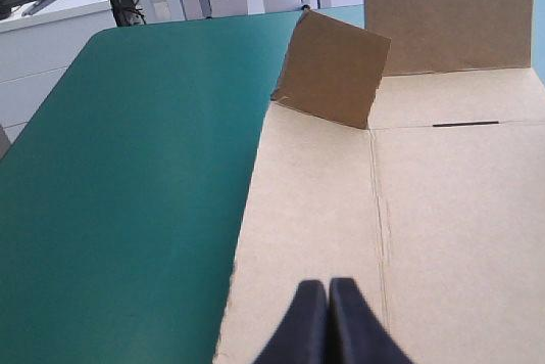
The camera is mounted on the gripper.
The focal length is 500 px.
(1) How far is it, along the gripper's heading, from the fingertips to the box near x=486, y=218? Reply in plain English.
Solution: Depth-wise, along the approach, the box near x=486, y=218 lies in front of the fingers by 0.244 meters.
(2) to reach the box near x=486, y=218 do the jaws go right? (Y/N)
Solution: Y
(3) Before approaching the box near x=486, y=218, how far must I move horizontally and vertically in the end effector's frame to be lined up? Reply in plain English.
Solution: Aligning the claw with the box near x=486, y=218 in the gripper's own frame takes 0.124 meters to the right and 0.087 meters down.
